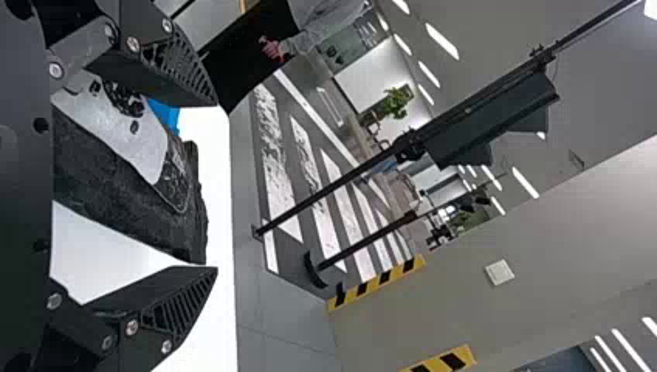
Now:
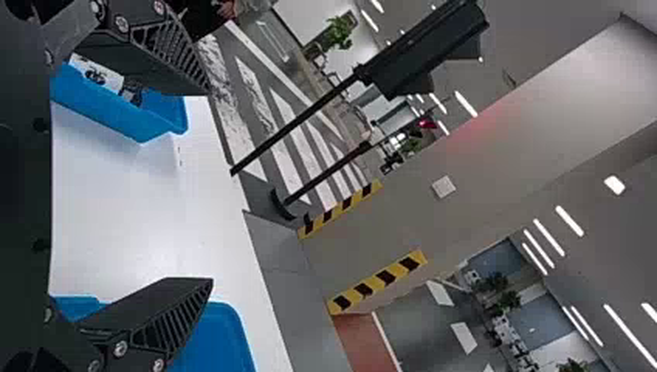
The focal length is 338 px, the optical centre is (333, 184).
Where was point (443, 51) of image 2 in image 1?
[506, 121]
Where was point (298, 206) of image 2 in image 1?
[332, 273]
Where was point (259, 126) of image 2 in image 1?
[304, 184]
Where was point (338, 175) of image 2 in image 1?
[380, 244]
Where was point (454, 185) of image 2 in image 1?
[513, 272]
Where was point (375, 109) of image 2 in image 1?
[425, 179]
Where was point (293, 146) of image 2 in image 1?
[336, 208]
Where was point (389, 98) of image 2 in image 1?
[441, 167]
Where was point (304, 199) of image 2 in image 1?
[340, 265]
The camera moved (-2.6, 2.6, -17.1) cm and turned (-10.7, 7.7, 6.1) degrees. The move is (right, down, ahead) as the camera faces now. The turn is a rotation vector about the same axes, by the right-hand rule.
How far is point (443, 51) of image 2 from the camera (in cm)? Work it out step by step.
In image 1: (506, 121)
Lens distortion: small
Corrected for the turn = (506, 121) rotated by (10.7, -7.7, -6.1) degrees = (449, 42)
Disparity in y = 42 − 51 = -9 px, too small to triangulate
Estimated depth ≈ 196.5 cm
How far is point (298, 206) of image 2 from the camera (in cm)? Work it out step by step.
In image 1: (332, 273)
Lens distortion: small
Corrected for the turn = (332, 273) rotated by (10.7, -7.7, -6.1) degrees = (293, 210)
Disparity in x = 293 − 298 = -5 px, too small to triangulate
Estimated depth ≈ 317.9 cm
